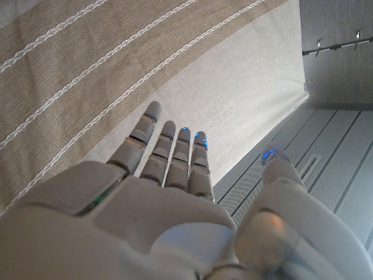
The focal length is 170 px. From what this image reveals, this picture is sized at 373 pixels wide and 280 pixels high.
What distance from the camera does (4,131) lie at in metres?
0.456

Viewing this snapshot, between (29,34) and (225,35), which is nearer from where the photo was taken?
(29,34)

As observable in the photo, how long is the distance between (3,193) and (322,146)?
6.691 feet

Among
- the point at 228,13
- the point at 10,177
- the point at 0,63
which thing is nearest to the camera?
the point at 0,63

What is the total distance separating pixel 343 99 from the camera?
1868 mm

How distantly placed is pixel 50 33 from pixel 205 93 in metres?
0.503

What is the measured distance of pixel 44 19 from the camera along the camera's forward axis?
45.6 centimetres

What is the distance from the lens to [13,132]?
1.519 ft

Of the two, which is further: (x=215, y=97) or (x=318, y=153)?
(x=318, y=153)

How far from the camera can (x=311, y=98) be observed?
2107 millimetres

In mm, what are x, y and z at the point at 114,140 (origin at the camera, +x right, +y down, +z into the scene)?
(-237, 2, 587)

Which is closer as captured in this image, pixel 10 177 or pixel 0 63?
pixel 0 63

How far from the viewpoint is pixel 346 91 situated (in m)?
1.819

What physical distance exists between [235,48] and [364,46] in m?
1.689

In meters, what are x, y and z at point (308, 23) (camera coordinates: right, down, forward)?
(1.273, -1.111, 1.797)

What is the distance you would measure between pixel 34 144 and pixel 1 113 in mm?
94

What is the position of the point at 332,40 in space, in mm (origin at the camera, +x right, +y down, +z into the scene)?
(1468, -921, 1720)

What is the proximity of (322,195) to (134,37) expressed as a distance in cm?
151.8

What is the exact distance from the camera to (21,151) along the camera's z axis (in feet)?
1.566

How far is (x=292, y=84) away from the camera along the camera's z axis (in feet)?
3.297

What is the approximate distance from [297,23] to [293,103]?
0.395 meters

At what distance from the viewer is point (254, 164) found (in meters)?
1.744

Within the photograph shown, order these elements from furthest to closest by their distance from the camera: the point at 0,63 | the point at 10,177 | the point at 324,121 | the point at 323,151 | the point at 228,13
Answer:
the point at 324,121 → the point at 323,151 → the point at 228,13 → the point at 10,177 → the point at 0,63
